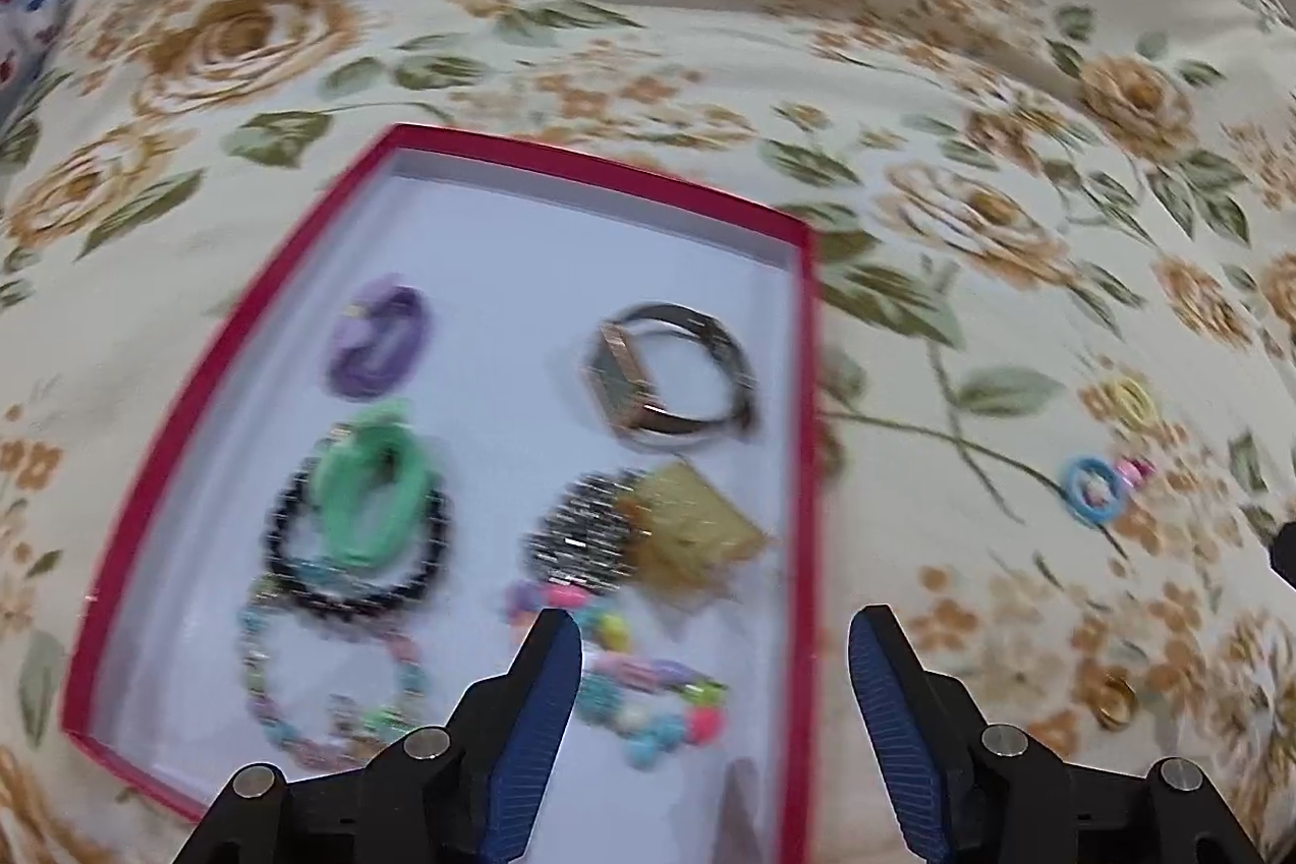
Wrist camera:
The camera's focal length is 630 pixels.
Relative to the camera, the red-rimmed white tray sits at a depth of 26.0 centimeters.
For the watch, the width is 6.3 centimeters.
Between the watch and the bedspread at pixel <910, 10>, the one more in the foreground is the watch.
